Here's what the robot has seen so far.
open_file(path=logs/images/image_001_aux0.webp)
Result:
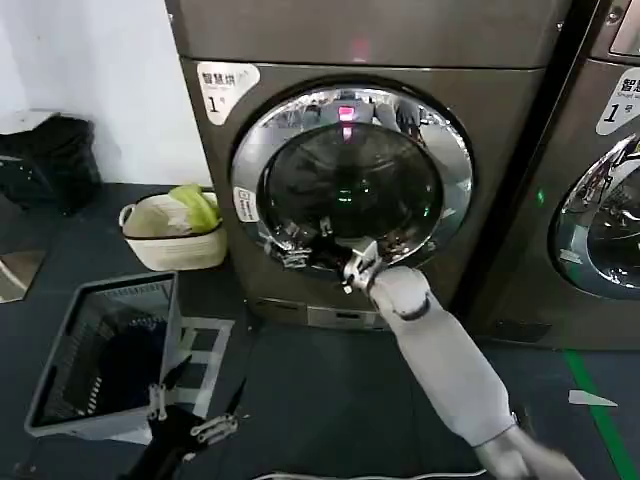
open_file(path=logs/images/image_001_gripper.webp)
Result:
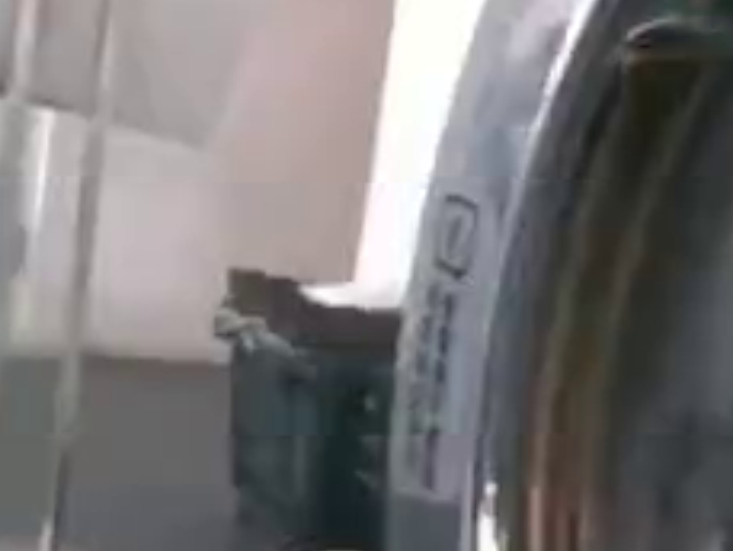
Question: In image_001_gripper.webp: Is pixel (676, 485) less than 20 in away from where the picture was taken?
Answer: yes

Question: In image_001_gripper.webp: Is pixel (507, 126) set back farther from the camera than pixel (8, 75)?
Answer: no

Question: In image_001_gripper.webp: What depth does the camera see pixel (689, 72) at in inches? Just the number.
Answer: 10.7

